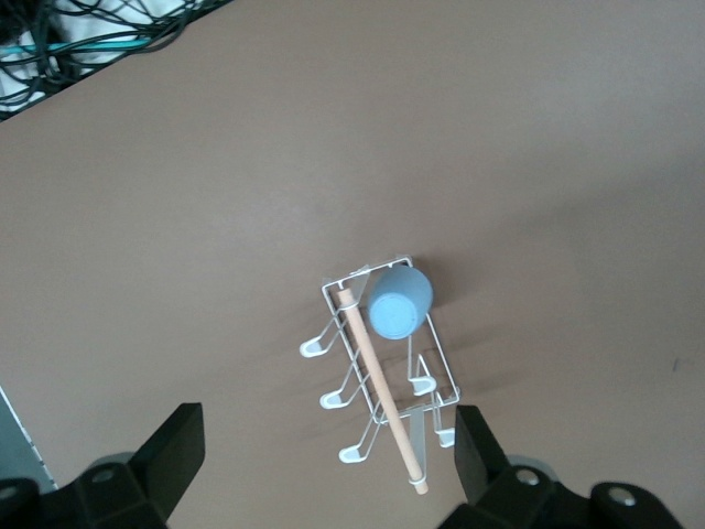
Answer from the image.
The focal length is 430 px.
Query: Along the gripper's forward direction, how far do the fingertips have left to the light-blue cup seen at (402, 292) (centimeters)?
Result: 30.0 centimeters
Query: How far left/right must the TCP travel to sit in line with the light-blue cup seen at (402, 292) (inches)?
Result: Right by 2.4 inches
